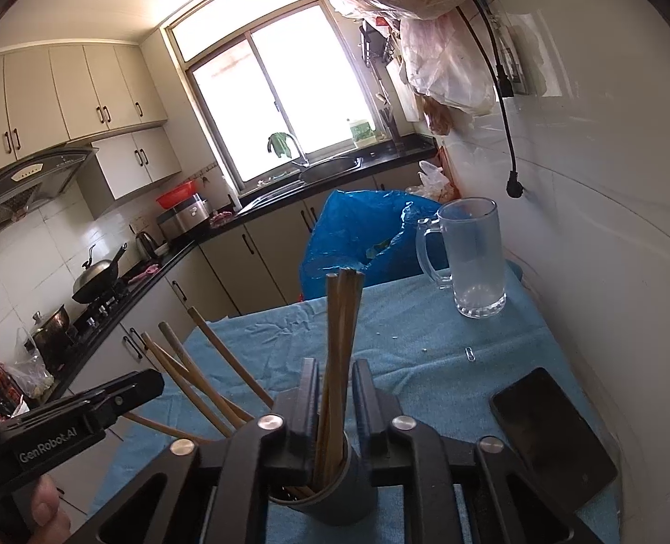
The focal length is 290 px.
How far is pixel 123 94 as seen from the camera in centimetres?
125.6

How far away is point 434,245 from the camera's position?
58.4 centimetres

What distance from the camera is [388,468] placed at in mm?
62

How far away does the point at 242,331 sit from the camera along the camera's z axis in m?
0.557

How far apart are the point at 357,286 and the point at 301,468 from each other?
10.1cm

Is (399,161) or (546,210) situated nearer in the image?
(546,210)

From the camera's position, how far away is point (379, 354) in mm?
378

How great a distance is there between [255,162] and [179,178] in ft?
2.068

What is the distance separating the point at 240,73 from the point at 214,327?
6.322 feet

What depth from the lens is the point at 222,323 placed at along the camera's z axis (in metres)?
0.619

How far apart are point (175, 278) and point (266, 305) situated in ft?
2.032

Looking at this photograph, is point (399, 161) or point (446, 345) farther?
point (399, 161)

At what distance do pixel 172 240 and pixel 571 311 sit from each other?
1.931 m

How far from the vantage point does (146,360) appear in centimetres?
103.7

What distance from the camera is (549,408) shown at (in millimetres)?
201

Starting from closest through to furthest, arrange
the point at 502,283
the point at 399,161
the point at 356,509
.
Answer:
the point at 356,509, the point at 502,283, the point at 399,161

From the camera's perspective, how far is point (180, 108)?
1.674 m

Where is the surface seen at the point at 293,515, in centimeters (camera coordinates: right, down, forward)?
(-4.2, 24.5, 21.0)

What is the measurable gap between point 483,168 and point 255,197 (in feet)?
5.282

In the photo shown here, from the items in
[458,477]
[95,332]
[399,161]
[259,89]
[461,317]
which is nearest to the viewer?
[458,477]

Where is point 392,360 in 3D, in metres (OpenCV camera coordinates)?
(0.076, 0.115, 0.358)

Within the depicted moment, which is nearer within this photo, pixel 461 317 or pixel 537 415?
pixel 537 415

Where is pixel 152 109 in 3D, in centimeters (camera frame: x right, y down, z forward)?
(-132.6, -122.8, 154.5)
